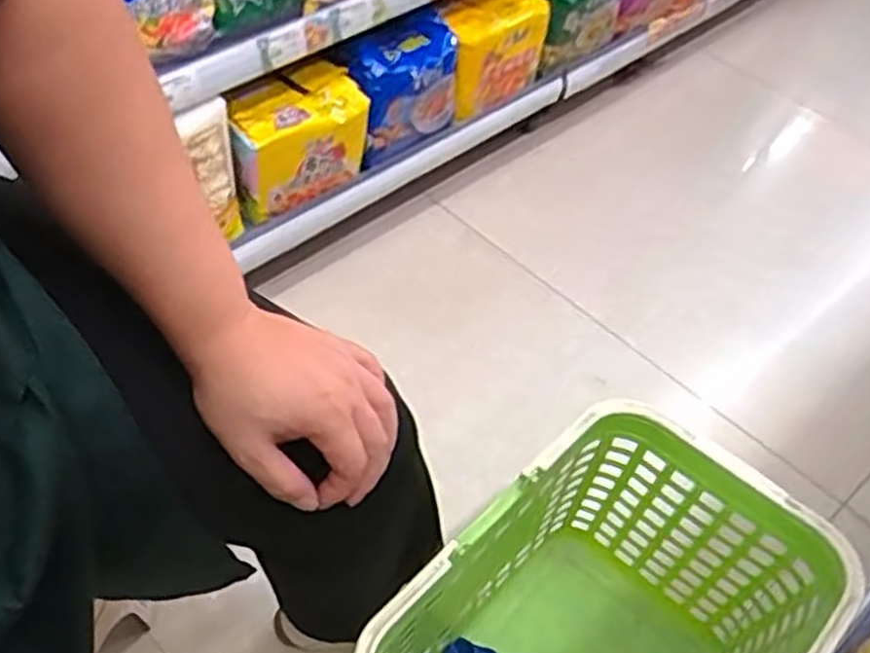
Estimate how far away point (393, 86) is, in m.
1.114
